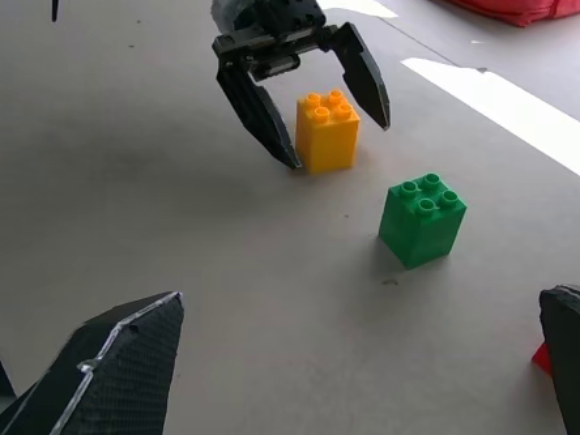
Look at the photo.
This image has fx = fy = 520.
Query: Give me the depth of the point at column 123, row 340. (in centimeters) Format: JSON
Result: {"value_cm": 7.6}
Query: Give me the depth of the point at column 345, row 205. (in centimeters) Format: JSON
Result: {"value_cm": 30.5}
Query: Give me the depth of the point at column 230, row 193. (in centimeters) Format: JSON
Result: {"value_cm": 30.8}
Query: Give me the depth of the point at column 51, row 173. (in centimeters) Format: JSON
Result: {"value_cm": 31.7}
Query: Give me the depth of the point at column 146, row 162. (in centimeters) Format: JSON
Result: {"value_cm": 32.4}
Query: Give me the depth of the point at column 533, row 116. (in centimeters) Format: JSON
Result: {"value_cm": 37.7}
